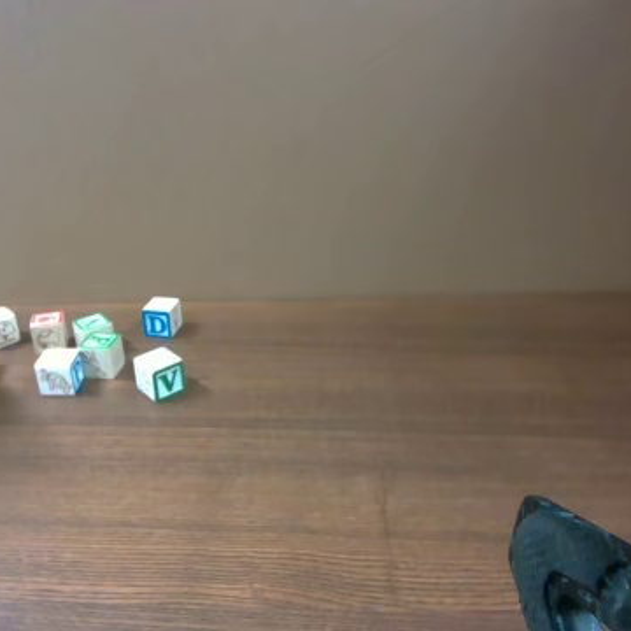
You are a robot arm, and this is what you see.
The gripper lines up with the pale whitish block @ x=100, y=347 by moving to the left.
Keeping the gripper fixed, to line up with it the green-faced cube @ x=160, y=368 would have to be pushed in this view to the right.
